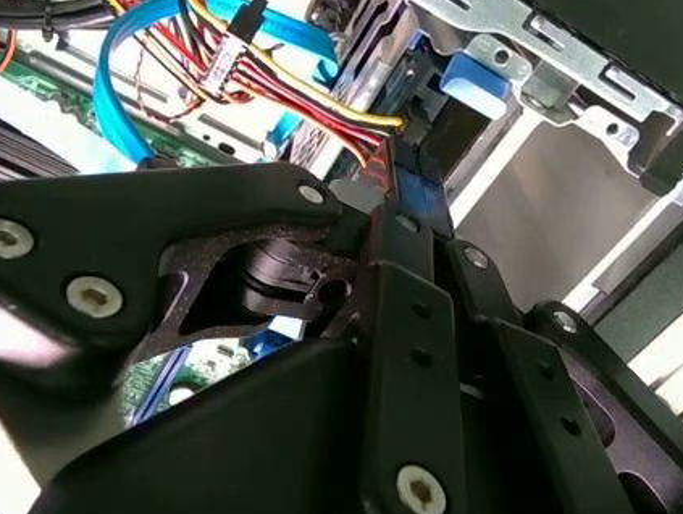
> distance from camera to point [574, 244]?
22.0 cm.
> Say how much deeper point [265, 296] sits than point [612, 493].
3.4 cm.
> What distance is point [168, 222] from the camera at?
8.9 cm.
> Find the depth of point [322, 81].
22.5 cm.
